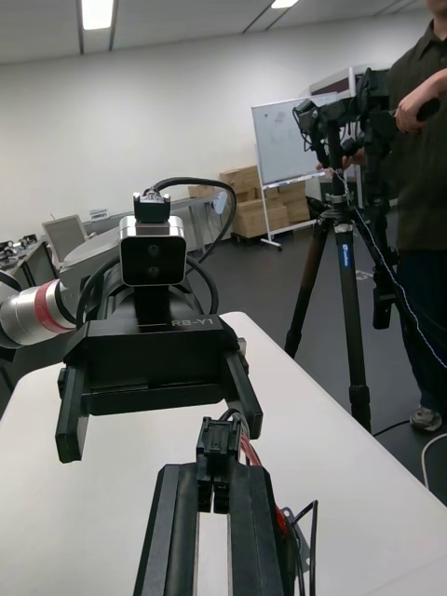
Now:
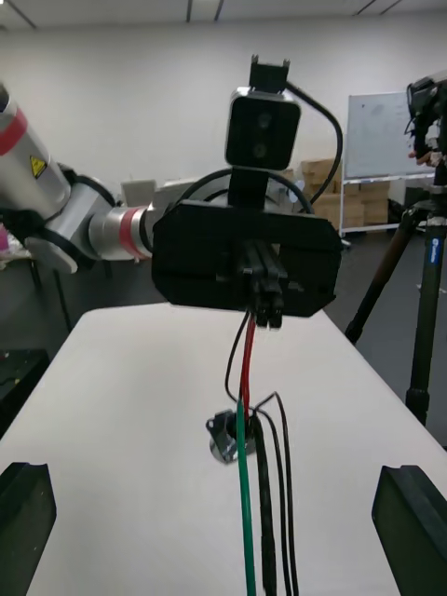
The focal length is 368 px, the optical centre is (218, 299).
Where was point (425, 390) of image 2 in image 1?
[364, 384]
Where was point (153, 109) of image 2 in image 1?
[62, 144]
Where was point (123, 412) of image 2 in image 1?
[75, 483]
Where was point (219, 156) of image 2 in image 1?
[139, 181]
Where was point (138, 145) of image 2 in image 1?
[53, 182]
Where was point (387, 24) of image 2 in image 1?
[273, 39]
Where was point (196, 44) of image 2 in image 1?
[94, 75]
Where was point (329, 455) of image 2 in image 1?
[283, 480]
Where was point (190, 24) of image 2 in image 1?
[85, 57]
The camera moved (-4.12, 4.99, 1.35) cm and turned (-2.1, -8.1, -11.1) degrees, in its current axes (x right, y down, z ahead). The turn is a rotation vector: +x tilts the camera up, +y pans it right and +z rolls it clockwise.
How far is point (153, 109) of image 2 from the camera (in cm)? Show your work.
Match in image 1: (62, 144)
Lens distortion: small
Corrected for the turn = (62, 144) rotated by (2.1, 8.1, 11.1) degrees = (150, 113)
Disparity in y = 113 - 109 = 4 px, too small to triangulate
Depth ≈ 488.5 cm
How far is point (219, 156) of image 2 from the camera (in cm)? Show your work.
Match in image 1: (139, 181)
Lens distortion: small
Corrected for the turn = (139, 181) rotated by (2.1, 8.1, 11.1) degrees = (216, 160)
Disparity in y = 160 - 156 = 4 px, too small to triangulate
Depth ≈ 513.6 cm
